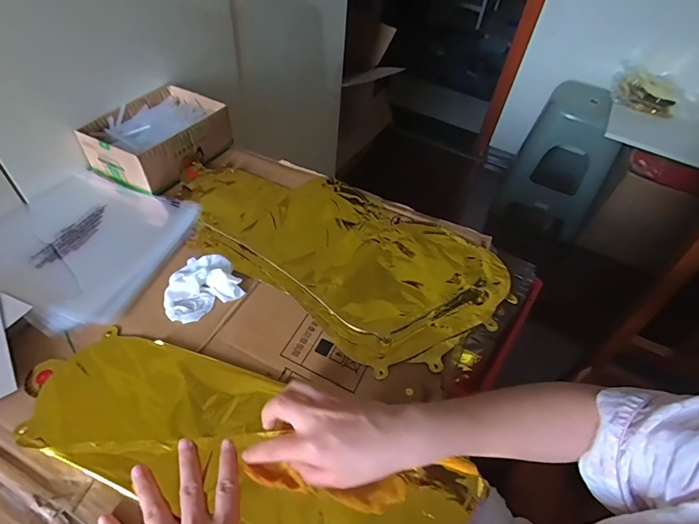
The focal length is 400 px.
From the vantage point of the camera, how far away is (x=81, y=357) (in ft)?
1.371

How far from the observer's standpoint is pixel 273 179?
64.1 centimetres

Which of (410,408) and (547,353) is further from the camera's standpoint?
(547,353)

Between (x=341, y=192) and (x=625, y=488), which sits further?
(x=341, y=192)

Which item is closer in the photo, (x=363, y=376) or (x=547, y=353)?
(x=363, y=376)

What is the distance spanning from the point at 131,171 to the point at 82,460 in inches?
15.02

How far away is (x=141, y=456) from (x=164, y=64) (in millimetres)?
624

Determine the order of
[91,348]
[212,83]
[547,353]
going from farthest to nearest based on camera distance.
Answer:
1. [547,353]
2. [212,83]
3. [91,348]

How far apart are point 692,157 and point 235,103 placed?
174.8 cm

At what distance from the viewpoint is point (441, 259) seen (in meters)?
0.554

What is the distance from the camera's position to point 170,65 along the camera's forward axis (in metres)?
0.700

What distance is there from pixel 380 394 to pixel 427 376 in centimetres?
5.9

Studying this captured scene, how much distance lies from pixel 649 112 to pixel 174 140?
7.126ft

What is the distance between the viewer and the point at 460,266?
556mm

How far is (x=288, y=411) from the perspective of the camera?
33.6 centimetres

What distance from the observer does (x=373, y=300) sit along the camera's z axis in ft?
1.618

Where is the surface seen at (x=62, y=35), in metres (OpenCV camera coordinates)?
(-0.408, -0.321, 0.571)

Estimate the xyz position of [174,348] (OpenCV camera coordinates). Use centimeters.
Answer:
(-18.5, 9.2, 42.6)

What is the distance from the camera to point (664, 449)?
301mm

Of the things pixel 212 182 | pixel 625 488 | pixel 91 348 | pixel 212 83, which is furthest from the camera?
pixel 212 83

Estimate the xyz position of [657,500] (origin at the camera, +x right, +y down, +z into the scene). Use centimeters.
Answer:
(23.2, 17.9, 30.3)

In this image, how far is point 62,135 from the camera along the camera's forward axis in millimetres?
592

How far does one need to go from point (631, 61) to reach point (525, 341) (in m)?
1.806
